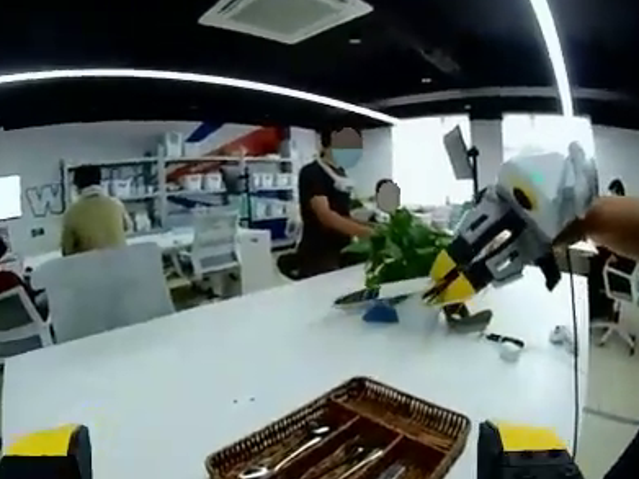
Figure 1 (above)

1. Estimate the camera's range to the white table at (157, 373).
About 69 cm.
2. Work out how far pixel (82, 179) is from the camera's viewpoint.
About 205 cm.
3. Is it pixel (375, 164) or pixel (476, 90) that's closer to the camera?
Pixel (476, 90).
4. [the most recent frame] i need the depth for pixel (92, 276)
About 98 cm.
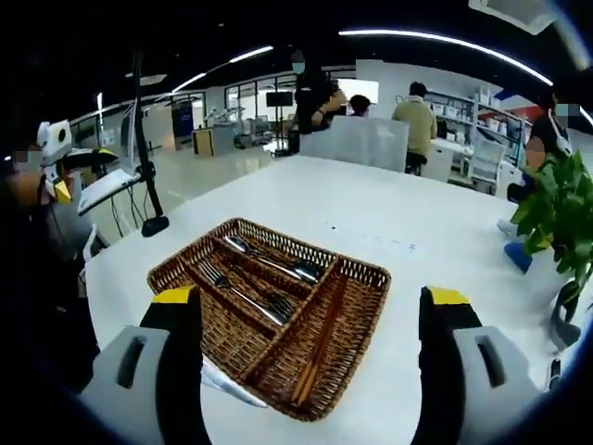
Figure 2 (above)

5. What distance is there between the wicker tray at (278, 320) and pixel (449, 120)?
About 563 cm.
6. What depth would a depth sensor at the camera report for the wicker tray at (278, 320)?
About 26 cm.
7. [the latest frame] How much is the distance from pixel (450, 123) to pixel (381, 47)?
About 261 cm.
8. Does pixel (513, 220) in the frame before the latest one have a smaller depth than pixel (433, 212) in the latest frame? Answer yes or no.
Yes.
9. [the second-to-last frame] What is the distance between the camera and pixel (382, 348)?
About 85 cm.
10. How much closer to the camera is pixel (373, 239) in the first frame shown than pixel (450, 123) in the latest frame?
276 cm.
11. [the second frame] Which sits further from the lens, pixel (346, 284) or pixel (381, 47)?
Pixel (381, 47).
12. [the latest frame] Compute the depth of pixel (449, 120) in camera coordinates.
About 372 cm.
